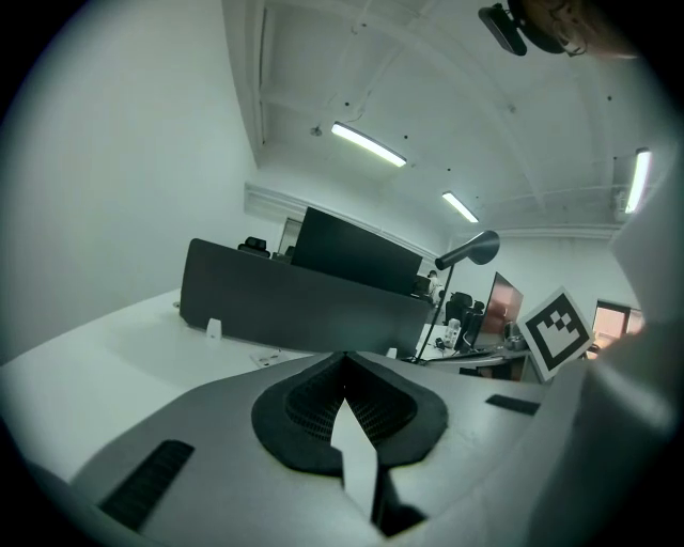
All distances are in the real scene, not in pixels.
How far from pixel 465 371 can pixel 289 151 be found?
13.122ft

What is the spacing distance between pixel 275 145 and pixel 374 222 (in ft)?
9.046

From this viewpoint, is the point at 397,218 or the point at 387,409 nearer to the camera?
the point at 387,409

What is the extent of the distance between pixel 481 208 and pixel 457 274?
1.738m

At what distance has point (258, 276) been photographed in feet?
1.263

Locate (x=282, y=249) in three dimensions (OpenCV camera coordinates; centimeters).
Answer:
(-127.8, -47.3, 326.0)

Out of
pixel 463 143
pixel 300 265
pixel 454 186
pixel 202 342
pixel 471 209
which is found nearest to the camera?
pixel 202 342

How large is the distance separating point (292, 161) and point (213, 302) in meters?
3.540

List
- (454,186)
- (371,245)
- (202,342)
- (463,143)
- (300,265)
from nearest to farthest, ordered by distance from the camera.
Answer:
(202,342)
(300,265)
(371,245)
(463,143)
(454,186)

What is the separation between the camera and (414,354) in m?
0.593

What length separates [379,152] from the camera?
2.005 meters

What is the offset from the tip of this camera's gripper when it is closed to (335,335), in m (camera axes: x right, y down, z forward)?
(-0.033, 0.143, 0.361)

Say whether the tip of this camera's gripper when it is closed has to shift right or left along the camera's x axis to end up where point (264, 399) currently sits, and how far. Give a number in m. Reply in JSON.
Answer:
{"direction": "left", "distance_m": 0.040}

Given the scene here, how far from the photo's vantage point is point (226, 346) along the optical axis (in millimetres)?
347

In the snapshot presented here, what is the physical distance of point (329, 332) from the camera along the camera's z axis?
464 millimetres

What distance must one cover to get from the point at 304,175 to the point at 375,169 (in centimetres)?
151.7

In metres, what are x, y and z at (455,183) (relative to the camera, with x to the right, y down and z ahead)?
(2.300, -1.817, 2.658)

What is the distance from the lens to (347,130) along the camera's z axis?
1.761 m

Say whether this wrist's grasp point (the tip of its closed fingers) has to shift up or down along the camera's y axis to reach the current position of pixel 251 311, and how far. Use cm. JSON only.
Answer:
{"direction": "down", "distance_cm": 5.2}

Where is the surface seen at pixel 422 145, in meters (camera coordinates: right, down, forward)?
(1.344, -2.141, 2.154)

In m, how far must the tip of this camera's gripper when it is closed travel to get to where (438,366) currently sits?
0.133

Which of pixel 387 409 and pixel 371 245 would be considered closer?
pixel 387 409

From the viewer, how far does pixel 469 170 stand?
220.8cm

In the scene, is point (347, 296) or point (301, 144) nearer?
point (347, 296)

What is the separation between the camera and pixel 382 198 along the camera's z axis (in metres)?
3.497

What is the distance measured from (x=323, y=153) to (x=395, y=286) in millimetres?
3454

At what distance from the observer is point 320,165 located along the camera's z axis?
304.3cm
